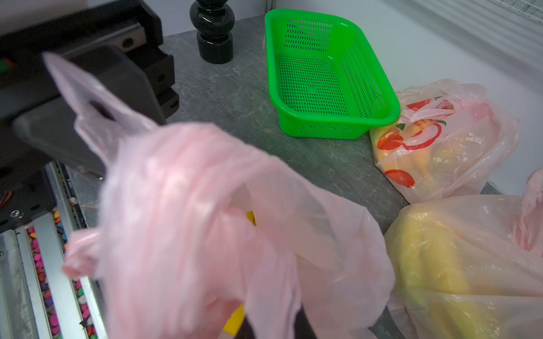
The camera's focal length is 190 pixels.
Laying a cloth over one half of the frame, right or left, which half leaves the ear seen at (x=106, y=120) uncovered?
A: left
B: right
=> B
Camera's-eye view: which sideways move, left or right, would risk hitting the ear?
A: right
B: left
=> B
